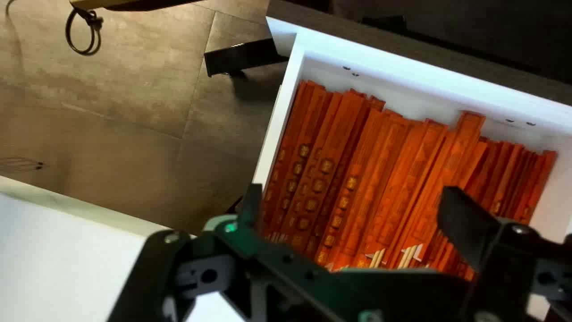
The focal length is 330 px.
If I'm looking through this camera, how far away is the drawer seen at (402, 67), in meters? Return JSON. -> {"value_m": 0.345}
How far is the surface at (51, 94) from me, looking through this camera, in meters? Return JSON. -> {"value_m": 1.069}
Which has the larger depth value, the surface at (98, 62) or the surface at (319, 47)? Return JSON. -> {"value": "surface at (98, 62)"}
